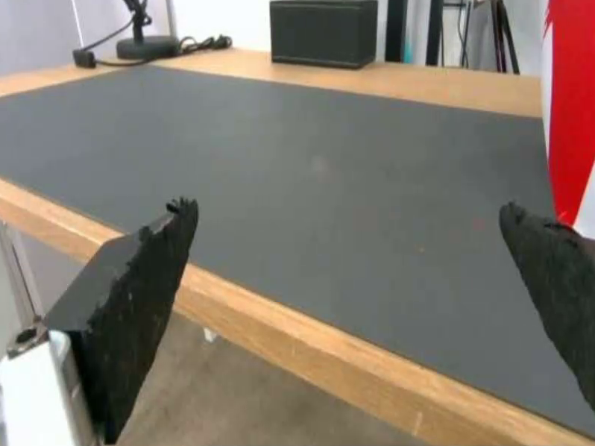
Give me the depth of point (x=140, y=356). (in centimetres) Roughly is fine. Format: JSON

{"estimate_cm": 10}

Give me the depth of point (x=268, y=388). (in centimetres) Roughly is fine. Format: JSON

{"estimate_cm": 120}

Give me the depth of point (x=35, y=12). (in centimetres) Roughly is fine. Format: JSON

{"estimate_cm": 106}

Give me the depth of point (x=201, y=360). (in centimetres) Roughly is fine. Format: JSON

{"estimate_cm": 130}

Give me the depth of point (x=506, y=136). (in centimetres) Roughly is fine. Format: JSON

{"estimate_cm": 43}

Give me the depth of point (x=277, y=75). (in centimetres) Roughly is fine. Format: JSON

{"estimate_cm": 71}

